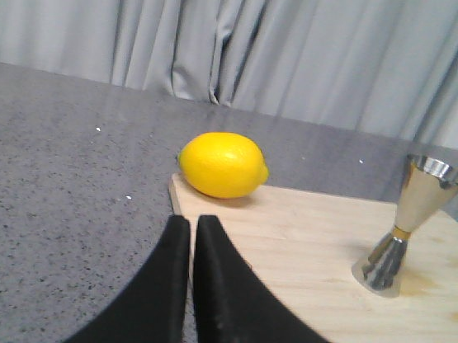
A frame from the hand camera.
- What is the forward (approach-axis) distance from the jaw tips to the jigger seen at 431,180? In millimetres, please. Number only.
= 169
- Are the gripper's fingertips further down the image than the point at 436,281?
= no
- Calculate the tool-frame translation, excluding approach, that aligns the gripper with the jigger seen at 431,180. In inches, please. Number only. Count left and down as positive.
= [-6.9, 2.7]
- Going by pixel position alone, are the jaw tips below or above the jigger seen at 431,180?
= below
